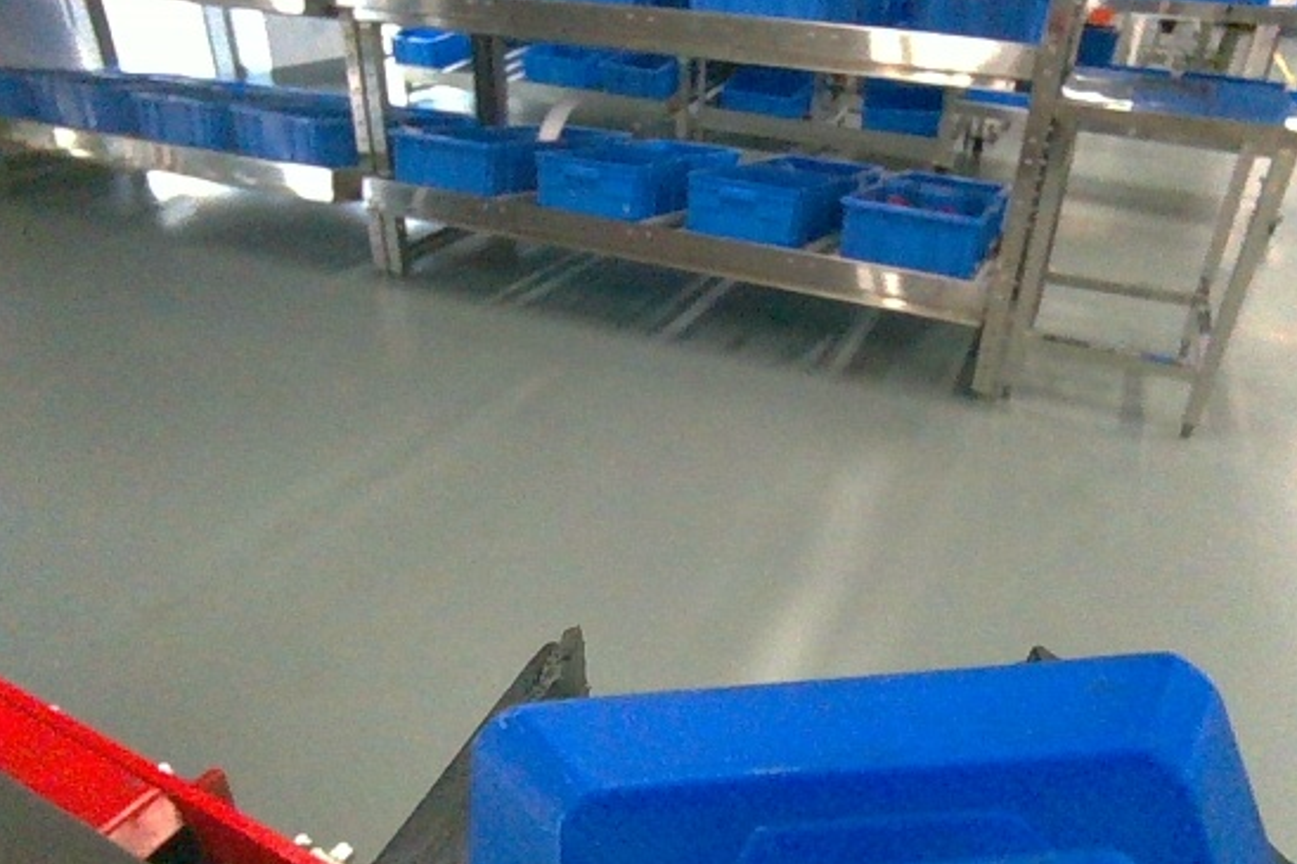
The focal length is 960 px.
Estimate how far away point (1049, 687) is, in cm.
6.5
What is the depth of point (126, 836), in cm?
43.4
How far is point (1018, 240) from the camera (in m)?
2.391
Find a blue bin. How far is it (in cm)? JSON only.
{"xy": [938, 228], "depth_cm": 236.0}
